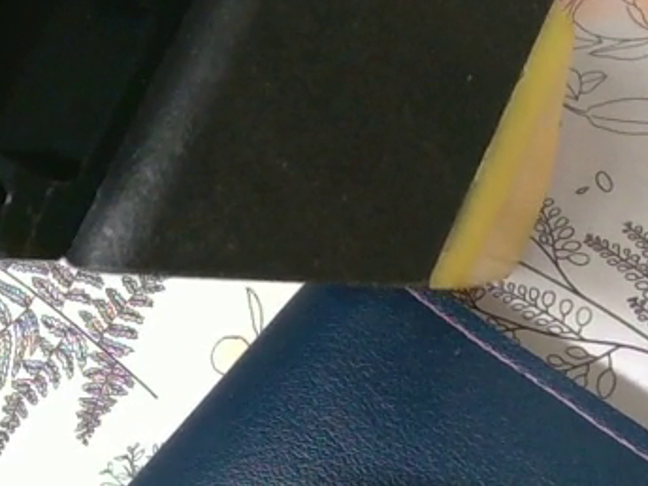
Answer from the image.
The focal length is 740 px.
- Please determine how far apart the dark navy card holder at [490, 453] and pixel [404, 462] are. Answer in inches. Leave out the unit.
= 0.5
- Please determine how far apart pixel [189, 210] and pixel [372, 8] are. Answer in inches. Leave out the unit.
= 1.0
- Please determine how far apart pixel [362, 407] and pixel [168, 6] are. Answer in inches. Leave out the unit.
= 2.6
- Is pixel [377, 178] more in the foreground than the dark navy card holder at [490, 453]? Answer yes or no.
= Yes
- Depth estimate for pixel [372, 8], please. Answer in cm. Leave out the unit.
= 7.1
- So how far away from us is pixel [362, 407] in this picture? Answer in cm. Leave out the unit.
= 11.0
